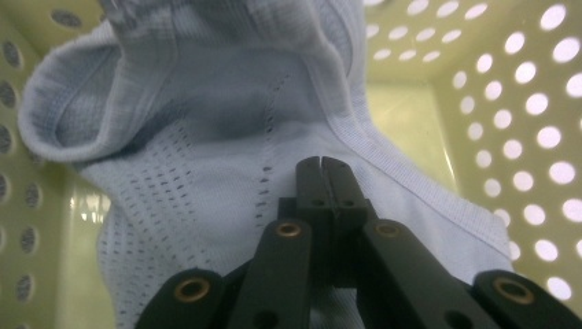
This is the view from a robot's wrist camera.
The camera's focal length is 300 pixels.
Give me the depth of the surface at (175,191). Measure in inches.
3.9
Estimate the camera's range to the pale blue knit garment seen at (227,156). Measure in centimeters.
10.9
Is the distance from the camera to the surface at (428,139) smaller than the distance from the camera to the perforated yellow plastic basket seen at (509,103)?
no
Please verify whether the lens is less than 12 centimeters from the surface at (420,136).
no
